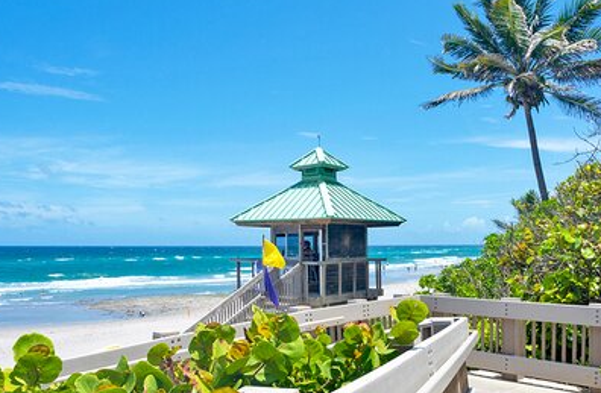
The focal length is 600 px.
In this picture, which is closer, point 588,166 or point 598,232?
point 598,232

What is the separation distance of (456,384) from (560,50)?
19022mm

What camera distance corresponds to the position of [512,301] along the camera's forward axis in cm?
597

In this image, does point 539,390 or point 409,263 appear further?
point 409,263

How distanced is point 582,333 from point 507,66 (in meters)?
16.5

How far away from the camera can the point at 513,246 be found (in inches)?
336

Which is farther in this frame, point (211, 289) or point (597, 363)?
point (211, 289)

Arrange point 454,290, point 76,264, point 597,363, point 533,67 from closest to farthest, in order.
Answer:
point 597,363
point 454,290
point 533,67
point 76,264

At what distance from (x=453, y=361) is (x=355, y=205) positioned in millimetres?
13143

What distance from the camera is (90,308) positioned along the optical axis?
3164 cm

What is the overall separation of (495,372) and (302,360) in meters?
4.94

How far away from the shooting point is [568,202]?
8957mm

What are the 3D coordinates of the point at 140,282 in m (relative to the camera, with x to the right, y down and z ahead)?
(-12.90, 7.00, 48.82)

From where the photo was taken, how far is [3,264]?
220ft

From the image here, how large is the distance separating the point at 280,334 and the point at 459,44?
2261 cm

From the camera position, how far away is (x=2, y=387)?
1.79 meters

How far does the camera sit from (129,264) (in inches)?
2730

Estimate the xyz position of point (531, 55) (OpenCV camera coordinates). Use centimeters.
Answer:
(818, -497, 2105)

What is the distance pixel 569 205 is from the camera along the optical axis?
8.46 metres

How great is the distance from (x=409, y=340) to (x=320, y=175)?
47.5 feet

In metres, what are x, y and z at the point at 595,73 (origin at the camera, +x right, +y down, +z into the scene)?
(10.81, -4.49, 21.78)

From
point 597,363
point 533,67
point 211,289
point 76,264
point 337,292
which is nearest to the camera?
point 597,363

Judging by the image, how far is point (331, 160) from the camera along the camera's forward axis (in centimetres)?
1733
